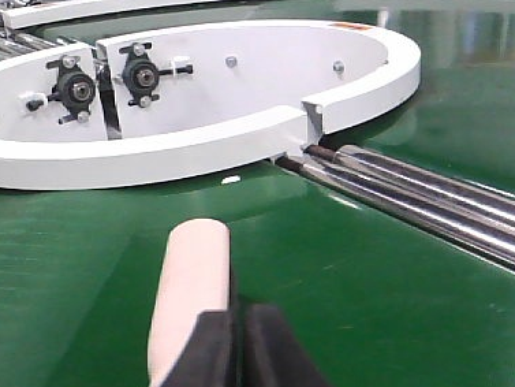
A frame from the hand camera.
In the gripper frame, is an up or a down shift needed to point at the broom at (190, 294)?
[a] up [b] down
[b] down
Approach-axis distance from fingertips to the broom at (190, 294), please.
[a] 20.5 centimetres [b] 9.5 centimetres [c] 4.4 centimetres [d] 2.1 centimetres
[a] 20.5 centimetres
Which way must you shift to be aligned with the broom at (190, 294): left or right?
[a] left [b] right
[a] left
